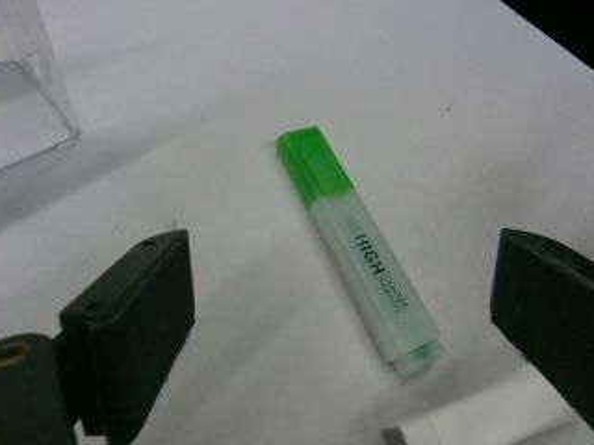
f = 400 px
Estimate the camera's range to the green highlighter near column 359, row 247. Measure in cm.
About 17.1 centimeters from the camera.
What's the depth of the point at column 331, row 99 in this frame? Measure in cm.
Depth: 23.3 centimeters.
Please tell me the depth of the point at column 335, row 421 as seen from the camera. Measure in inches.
5.9 inches, roughly.
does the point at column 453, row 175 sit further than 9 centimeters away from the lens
Yes.
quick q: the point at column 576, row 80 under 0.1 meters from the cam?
No.
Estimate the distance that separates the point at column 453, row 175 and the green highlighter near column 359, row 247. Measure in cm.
Close to 9.0 centimeters.
